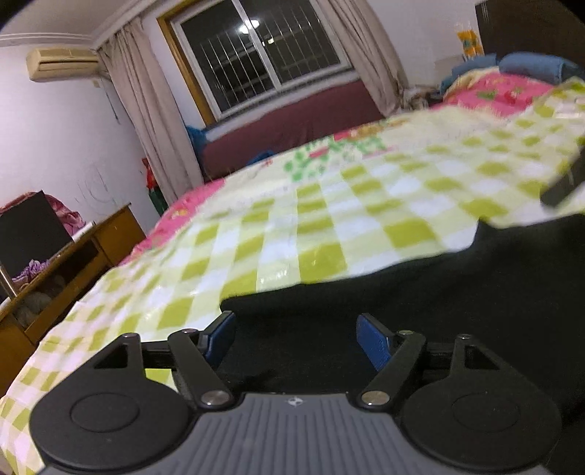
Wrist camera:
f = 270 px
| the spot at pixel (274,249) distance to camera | 38.0 cm. |
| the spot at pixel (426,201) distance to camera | 35.0 cm. |
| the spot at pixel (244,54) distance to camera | 198.8 cm. |
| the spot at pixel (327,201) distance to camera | 49.8 cm. |
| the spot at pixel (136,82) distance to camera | 181.5 cm. |
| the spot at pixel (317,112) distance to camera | 194.8 cm. |
